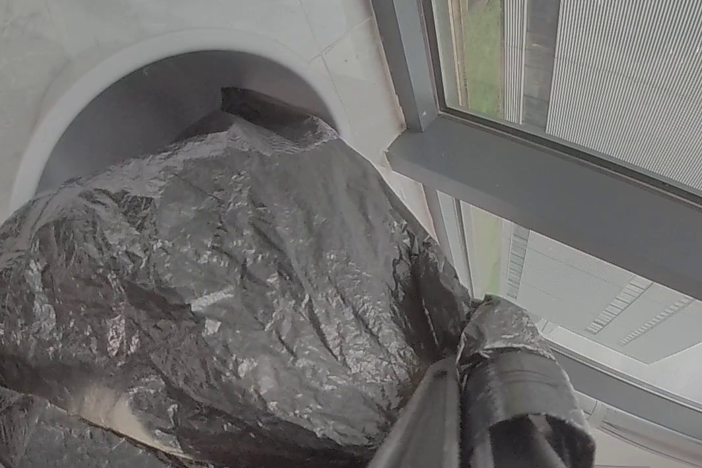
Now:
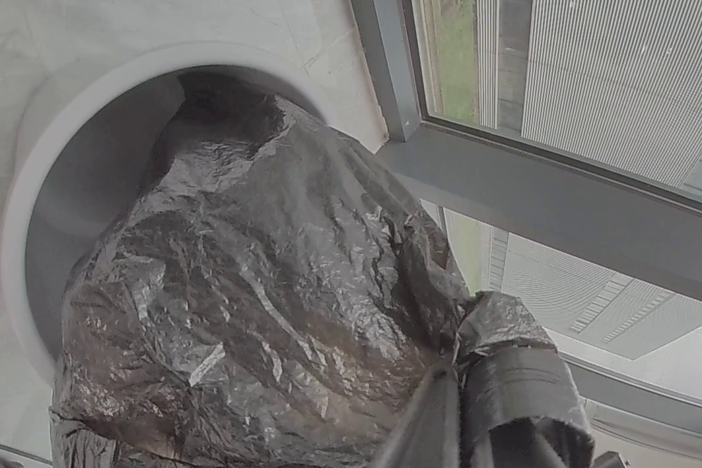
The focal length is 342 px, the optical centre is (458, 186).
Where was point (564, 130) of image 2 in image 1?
[588, 128]
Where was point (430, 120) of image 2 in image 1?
[449, 111]
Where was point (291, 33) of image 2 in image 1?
[314, 24]
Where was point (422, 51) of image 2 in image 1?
[446, 44]
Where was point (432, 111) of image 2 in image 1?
[452, 103]
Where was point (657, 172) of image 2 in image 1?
[681, 175]
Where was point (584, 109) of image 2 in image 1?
[608, 108]
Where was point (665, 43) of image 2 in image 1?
[693, 43]
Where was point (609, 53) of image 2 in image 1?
[636, 50]
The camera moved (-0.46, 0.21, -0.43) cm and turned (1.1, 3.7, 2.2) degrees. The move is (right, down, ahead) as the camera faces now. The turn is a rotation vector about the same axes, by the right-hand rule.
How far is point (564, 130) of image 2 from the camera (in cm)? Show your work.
Match in image 1: (588, 128)
Lens distortion: small
Without the rotation = (588, 128) rotated by (-1.1, -3.7, -2.2) degrees = (561, 132)
Disparity in x = 561 - 564 = -3 px, too small to triangulate
Depth by eye ≈ 61.1 cm
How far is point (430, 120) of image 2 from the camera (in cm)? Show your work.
Match in image 1: (449, 111)
Lens distortion: small
Without the rotation = (449, 111) rotated by (-1.1, -3.7, -2.2) degrees = (424, 118)
Disparity in x = 424 - 430 = -6 px, too small to triangulate
Depth by eye ≈ 73.5 cm
